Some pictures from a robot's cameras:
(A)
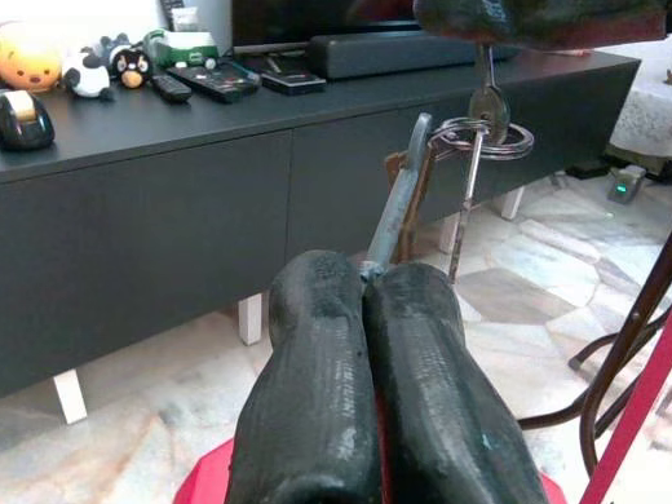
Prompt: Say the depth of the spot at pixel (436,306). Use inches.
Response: ~3.3 inches

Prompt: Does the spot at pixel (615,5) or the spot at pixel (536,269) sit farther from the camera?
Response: the spot at pixel (536,269)

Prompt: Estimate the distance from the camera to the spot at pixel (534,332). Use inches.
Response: ~50.6 inches

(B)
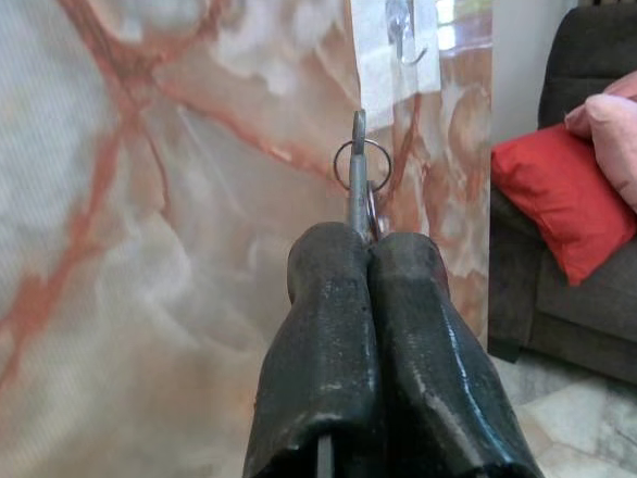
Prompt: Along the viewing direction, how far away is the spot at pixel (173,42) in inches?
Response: ~6.3 inches

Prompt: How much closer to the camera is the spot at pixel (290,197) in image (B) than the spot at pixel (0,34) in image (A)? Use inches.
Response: 22.9 inches

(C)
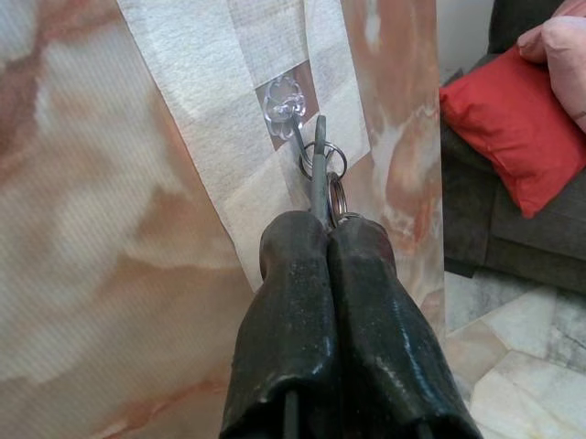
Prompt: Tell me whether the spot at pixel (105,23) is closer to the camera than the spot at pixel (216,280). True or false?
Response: true

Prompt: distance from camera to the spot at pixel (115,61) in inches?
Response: ~3.8 inches

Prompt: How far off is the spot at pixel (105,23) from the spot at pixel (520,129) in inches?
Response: ~34.7 inches

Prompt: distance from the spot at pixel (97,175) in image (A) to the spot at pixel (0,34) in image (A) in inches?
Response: ~13.8 inches

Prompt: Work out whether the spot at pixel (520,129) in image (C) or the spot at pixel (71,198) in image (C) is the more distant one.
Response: the spot at pixel (520,129) in image (C)

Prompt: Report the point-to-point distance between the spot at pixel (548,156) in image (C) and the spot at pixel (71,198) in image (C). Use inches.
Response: ~36.1 inches

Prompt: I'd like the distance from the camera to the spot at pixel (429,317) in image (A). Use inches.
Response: ~3.1 inches

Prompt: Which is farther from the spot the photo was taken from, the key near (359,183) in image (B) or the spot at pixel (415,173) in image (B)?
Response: the spot at pixel (415,173) in image (B)

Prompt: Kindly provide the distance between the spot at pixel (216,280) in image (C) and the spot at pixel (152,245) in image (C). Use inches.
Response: ~1.2 inches

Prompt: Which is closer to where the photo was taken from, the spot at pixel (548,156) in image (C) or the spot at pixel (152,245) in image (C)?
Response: the spot at pixel (152,245) in image (C)

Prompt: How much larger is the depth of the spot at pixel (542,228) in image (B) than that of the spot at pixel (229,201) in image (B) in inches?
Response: ~29.2 inches

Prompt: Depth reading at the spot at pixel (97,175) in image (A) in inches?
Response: ~26.3 inches

